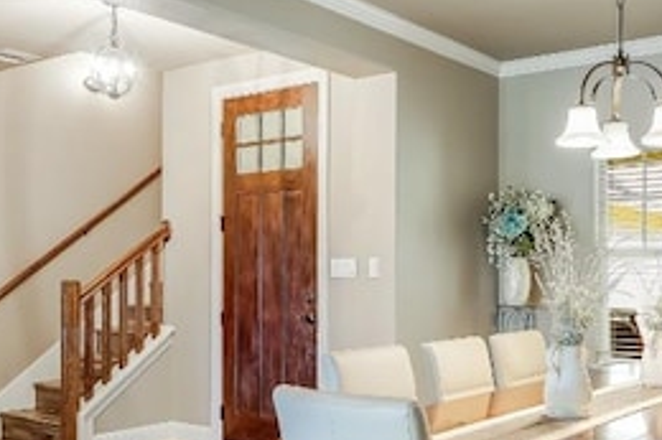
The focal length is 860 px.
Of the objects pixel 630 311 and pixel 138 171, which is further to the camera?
pixel 138 171

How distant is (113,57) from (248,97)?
3.55ft

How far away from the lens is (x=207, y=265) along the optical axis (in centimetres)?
623

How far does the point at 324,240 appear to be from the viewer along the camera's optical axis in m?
5.51

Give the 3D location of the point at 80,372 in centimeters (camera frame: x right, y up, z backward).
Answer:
(-159, -101, -586)

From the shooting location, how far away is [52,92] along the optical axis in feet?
23.7

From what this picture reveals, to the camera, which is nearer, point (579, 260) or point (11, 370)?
point (579, 260)

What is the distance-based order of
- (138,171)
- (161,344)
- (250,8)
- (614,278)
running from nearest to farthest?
(250,8), (614,278), (161,344), (138,171)

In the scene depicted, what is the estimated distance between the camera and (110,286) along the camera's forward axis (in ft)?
20.2

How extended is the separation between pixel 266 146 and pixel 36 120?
2131 millimetres

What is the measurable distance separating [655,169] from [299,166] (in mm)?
2293

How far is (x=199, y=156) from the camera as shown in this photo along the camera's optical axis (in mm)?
6375

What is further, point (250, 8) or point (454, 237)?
point (454, 237)

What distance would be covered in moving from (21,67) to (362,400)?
5.82m

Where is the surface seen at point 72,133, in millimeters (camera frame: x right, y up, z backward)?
(-1990, 660, -7302)

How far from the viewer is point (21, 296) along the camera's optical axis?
6.97 m

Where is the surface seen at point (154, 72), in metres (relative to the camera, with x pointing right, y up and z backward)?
(-1.39, 1.18, -7.44)

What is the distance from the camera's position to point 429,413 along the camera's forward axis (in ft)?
9.09

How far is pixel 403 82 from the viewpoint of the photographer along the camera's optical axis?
5.23m

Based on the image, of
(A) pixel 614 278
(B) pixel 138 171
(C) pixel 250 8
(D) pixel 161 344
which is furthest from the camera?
(B) pixel 138 171

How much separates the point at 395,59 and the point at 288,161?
3.57 ft

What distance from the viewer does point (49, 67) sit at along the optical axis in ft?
23.7

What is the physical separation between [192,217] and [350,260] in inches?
59.3
